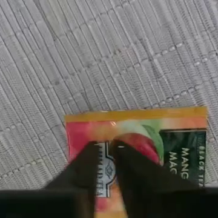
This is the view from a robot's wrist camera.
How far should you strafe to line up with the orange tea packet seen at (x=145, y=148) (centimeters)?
right: 2.1
